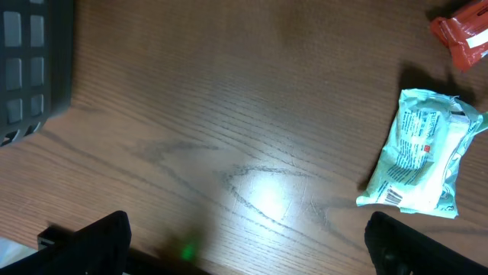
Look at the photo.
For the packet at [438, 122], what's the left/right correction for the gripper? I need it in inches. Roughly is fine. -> The left/right gap between the gripper fingers and the packet at [438, 122] measures 6 in to the right.
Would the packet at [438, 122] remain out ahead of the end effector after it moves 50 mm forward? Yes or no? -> yes
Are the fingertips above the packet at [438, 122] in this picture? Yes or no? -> No.
